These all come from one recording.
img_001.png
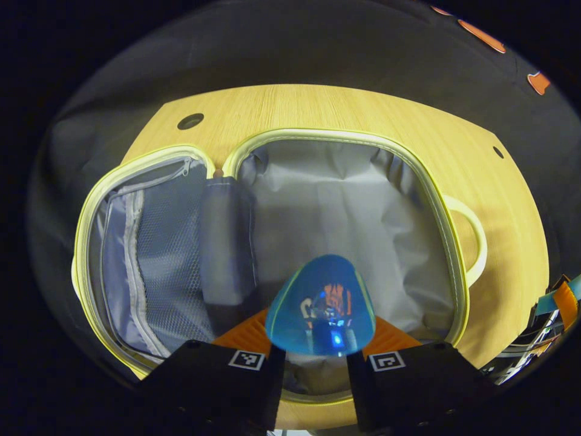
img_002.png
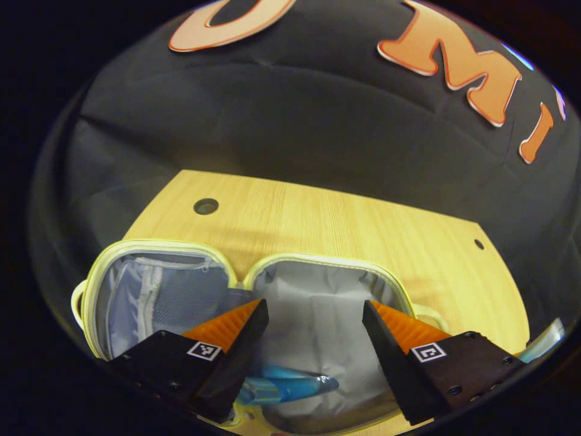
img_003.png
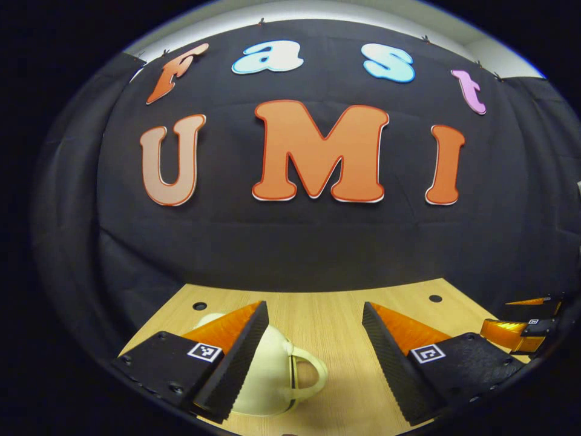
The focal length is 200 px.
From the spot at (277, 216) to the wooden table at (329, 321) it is 42.2 centimeters.
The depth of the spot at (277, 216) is 57.1 centimeters.
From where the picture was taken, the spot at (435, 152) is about 46.3 centimeters away.
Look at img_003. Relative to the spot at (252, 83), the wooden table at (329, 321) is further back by 9.0 centimeters.
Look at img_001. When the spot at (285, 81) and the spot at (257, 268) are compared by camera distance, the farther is the spot at (285, 81).
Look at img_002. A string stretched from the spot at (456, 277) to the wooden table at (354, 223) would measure 34.2 centimeters.
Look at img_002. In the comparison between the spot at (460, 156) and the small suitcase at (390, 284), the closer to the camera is the small suitcase at (390, 284).
